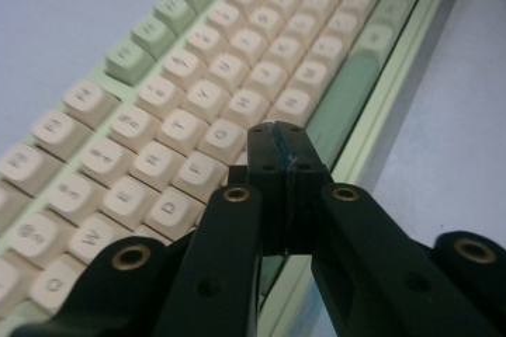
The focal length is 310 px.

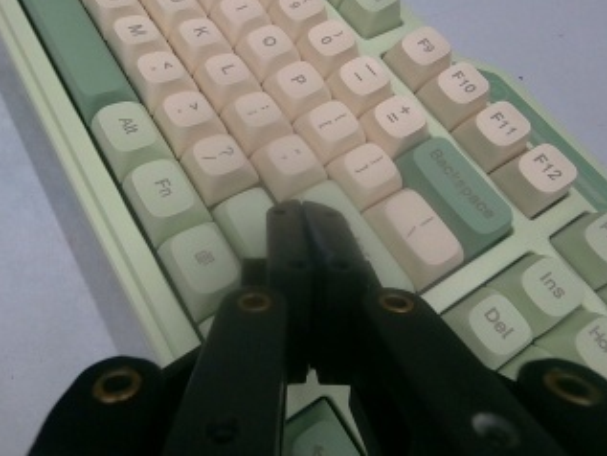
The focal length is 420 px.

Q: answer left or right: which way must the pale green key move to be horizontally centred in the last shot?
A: right
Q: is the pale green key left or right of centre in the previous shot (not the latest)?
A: left
